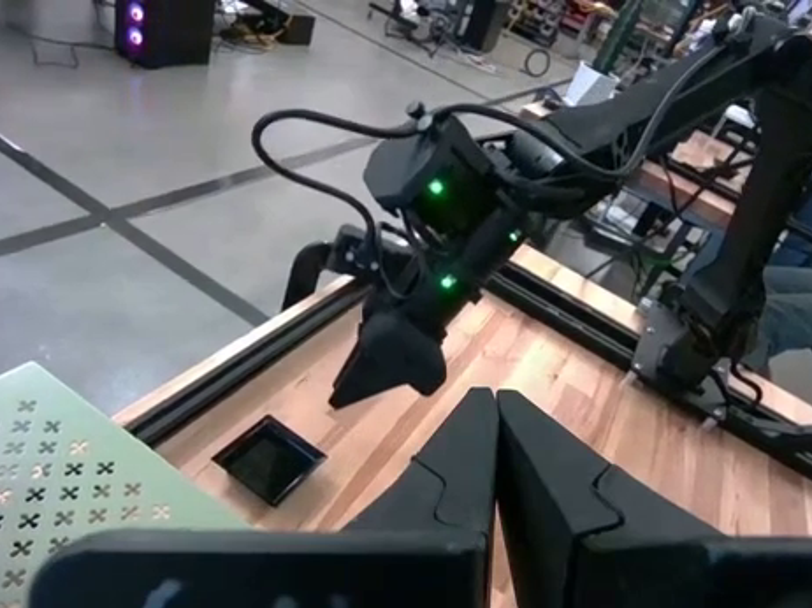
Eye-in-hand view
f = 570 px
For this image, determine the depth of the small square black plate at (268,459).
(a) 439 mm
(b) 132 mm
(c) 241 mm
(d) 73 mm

a

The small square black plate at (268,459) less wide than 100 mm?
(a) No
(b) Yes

b

